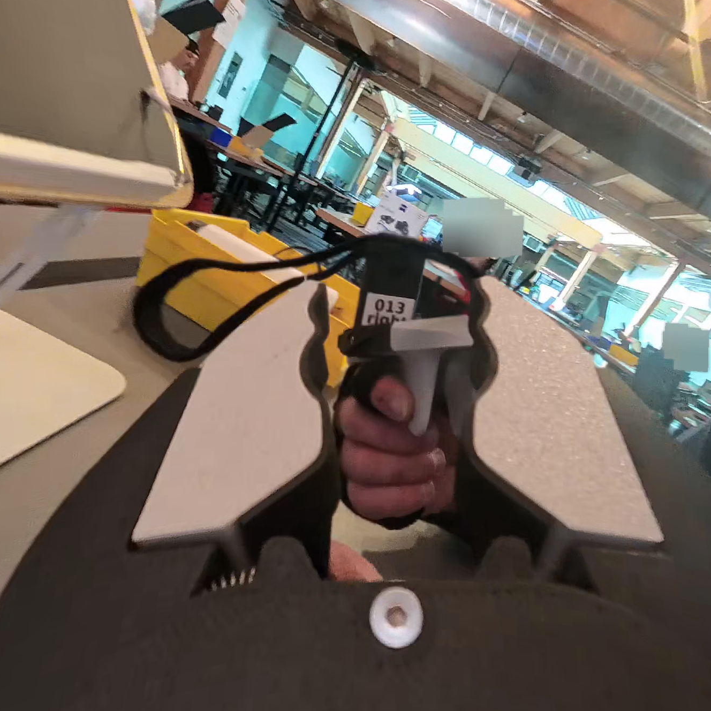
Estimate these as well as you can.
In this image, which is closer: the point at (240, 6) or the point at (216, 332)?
point at (216, 332)

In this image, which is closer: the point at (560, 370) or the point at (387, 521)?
point at (560, 370)

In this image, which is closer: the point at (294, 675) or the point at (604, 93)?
point at (294, 675)

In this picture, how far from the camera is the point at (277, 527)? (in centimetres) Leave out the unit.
7.1

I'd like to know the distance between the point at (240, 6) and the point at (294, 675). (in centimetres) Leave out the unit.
523.0

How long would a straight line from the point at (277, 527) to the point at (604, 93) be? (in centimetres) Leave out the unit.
483.1

